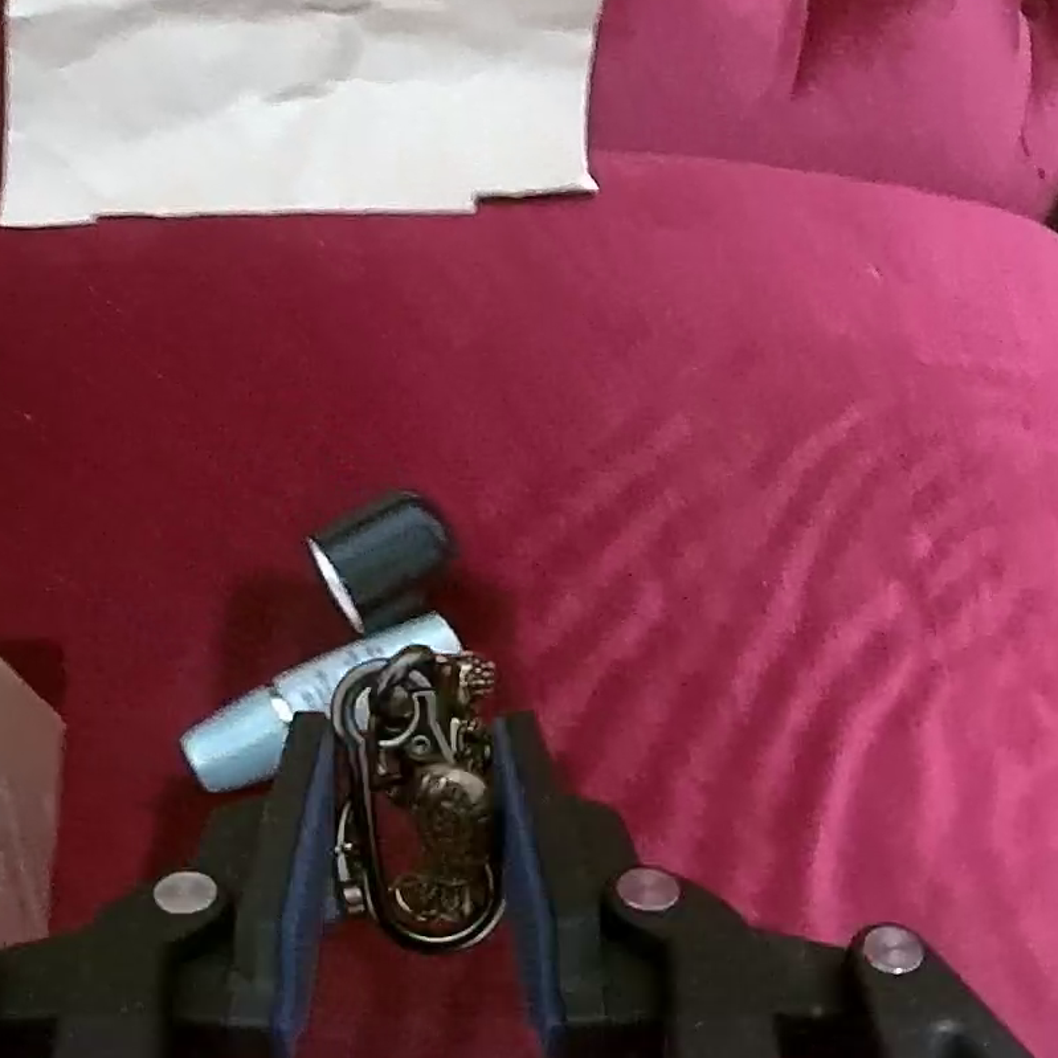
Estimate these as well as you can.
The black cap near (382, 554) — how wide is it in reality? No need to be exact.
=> about 4 cm
